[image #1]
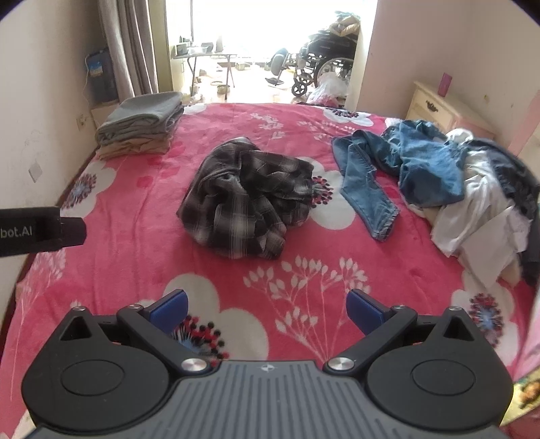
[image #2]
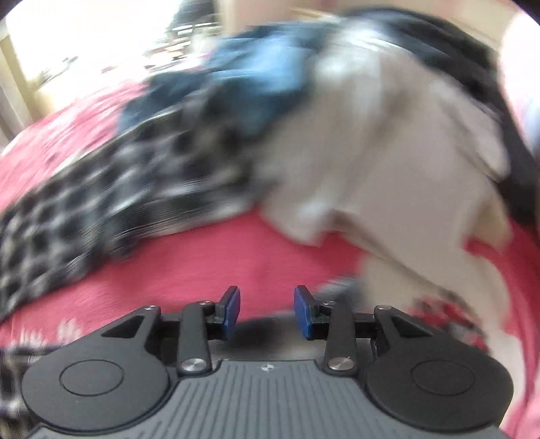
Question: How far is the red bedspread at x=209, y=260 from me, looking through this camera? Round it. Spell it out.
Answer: eight inches

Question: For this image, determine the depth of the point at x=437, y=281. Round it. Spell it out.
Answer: seven inches

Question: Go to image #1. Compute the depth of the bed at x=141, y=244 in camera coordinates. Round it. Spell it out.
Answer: seventeen inches

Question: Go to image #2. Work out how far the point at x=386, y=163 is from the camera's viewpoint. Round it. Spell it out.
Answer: seven inches

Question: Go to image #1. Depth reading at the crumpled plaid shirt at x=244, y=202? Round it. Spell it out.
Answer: fifteen inches

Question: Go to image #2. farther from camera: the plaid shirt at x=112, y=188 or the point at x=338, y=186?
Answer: the plaid shirt at x=112, y=188

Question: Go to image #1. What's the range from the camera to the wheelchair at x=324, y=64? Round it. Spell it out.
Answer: seventy inches

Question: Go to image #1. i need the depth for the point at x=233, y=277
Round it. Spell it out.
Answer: sixteen inches

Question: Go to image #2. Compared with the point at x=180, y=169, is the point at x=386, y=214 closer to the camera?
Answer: yes

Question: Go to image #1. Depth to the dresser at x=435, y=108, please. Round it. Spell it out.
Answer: forty-five inches

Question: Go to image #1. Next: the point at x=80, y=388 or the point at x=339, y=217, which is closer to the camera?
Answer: the point at x=80, y=388

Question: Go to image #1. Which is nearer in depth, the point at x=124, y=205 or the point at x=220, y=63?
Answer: the point at x=124, y=205

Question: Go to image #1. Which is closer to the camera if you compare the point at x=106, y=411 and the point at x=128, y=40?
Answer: the point at x=106, y=411

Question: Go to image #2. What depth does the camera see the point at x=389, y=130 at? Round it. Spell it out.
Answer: seven inches

